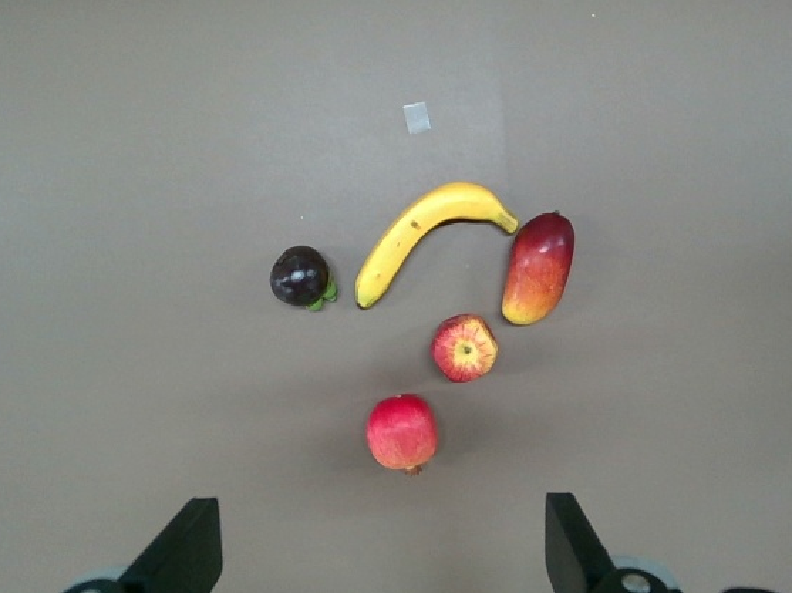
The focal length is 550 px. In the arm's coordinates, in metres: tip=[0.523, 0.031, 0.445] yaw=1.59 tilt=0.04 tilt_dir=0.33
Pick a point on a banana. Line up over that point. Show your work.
Banana: pixel (459, 201)
Where the gripper would land: (406, 303)
Offset right in the image ≈ 0.058 m
Offset up in the image ≈ 0.108 m
Image right, in the arm's axes = (cos(yaw), sin(yaw)) = (cos(1.59), sin(1.59)) = (-0.019, 1.000)
Image up, in the arm's axes = (-sin(yaw), cos(yaw)) = (-1.000, -0.019)
Move = offset right · image right + offset up · image up = 0.058 · (-0.019, 1.000) + 0.108 · (-1.000, -0.019) = (-0.109, 0.056) m
Goal = tip + move = (0.523, 0.031) + (-0.109, 0.056) = (0.414, 0.087) m
Distance to move = √((-0.109)² + 0.056²) = 0.123 m
Already lined up (within 0.02 m)? 0.123 ≥ 0.02, so no
